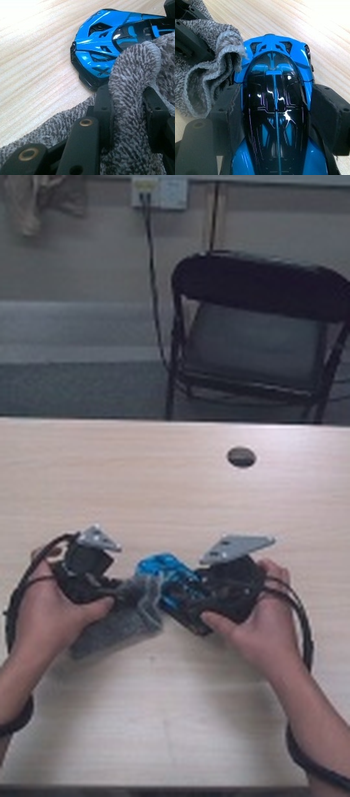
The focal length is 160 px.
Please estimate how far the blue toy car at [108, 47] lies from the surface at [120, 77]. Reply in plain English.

Best guess: 5.1 centimetres.

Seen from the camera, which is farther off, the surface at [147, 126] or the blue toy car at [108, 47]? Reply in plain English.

The blue toy car at [108, 47] is further away.

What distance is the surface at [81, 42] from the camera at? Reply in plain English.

It's roughly 12.5 centimetres from the lens.

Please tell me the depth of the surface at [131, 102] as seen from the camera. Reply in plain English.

It's about 6.9 centimetres away.

